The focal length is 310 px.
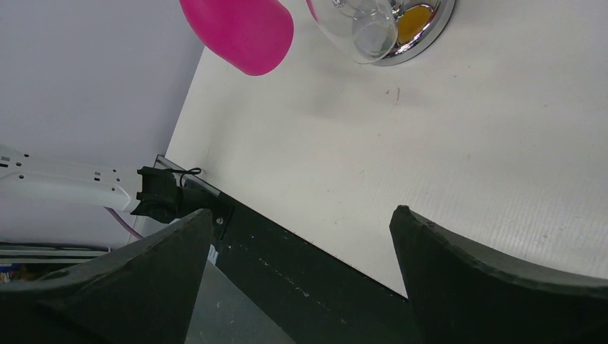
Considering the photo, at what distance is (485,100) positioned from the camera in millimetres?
337

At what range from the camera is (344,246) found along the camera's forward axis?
40.9 centimetres

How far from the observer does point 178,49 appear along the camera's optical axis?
2.698ft

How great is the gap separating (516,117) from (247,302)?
452 millimetres

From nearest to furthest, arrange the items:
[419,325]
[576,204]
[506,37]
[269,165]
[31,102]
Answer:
[419,325] < [576,204] < [506,37] < [269,165] < [31,102]

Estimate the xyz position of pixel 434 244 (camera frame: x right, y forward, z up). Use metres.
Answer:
(0.043, 0.101, -0.023)

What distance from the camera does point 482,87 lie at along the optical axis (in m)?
0.341

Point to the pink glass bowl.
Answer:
[240, 32]

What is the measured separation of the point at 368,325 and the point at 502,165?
231 millimetres

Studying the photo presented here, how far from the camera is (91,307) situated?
65 mm

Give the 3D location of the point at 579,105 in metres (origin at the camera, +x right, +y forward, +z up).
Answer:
(0.254, 0.282, 0.064)

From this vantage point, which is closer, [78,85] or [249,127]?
[249,127]

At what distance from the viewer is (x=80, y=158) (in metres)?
0.755

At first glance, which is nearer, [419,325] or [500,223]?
[419,325]

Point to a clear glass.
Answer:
(366, 29)

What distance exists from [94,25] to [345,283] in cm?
76.6

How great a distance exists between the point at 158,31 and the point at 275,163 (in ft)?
1.732

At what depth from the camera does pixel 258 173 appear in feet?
1.844

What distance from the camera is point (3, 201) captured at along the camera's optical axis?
27.10 inches
